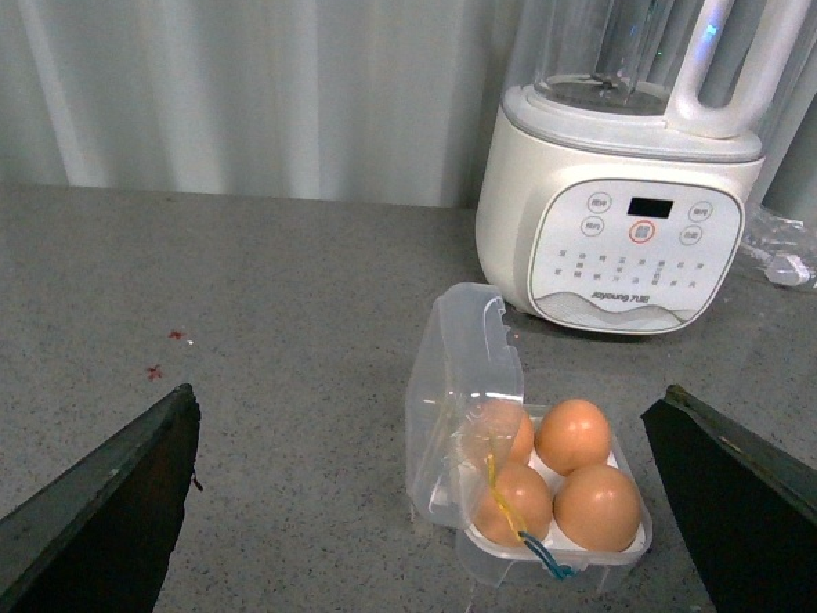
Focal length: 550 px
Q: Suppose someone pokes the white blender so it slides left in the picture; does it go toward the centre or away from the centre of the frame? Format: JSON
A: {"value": "toward the centre"}
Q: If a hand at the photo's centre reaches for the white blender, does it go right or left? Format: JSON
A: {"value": "right"}
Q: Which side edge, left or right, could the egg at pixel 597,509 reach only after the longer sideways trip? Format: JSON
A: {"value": "left"}
